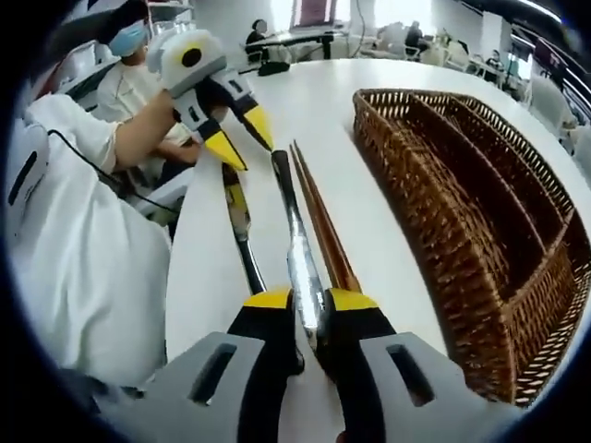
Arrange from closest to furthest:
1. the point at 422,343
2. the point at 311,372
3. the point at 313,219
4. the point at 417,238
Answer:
the point at 422,343, the point at 311,372, the point at 417,238, the point at 313,219

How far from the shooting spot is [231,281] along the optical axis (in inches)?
5.26

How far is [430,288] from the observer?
11.0 centimetres

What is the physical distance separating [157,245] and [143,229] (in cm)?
3.5

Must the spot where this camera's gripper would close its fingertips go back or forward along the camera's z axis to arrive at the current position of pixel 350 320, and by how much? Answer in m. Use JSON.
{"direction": "back", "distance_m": 0.052}

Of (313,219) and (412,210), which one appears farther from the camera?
(313,219)

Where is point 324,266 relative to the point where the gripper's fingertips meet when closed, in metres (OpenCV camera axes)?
(0.001, -0.013, 0.006)

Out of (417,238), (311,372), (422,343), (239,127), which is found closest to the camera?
(422,343)

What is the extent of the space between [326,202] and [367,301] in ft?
0.314

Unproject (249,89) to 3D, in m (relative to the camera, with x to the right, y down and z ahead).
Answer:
(-0.062, -0.127, 0.180)

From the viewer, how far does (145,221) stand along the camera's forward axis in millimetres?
254

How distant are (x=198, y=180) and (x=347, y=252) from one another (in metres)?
0.190

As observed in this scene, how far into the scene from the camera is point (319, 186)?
18.0cm

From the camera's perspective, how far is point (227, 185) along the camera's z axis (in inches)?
7.76

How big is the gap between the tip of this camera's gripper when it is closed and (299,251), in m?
0.031

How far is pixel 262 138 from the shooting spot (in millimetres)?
177

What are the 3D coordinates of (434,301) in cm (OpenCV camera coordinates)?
(8.8, 6.6, 10.3)

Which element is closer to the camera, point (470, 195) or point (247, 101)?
point (470, 195)

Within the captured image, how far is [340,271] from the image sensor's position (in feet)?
0.420

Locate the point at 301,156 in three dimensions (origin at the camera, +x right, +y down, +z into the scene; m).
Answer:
(-0.006, -0.055, 0.210)

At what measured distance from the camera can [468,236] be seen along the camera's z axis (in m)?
0.077

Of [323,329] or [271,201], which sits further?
[271,201]

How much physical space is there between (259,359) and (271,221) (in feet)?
0.390

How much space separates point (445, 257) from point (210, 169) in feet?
0.835

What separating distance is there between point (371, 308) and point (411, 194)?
9.0 centimetres

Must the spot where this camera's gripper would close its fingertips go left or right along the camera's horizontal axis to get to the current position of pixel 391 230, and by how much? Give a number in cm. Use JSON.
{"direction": "right", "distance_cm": 5.4}

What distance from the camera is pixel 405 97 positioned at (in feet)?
0.668
